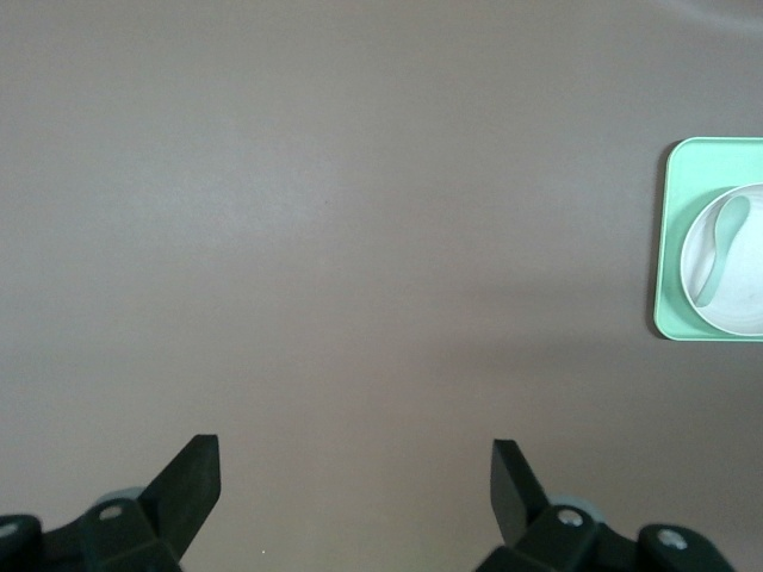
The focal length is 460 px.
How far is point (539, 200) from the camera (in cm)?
60.9
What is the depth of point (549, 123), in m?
0.598
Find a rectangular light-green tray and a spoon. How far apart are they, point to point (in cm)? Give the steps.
Rectangular light-green tray: pixel (706, 166), depth ≈ 60.0 cm
Spoon: pixel (734, 211), depth ≈ 59.4 cm
Offset in the image plane ≈ 6.9 cm
Depth offset = 60.0 − 59.4 = 0.6 cm
Total distance = √(offset in the image plane² + depth offset²) = √(6.9² + 0.6²) = 6.9 cm
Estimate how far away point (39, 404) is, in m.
0.645
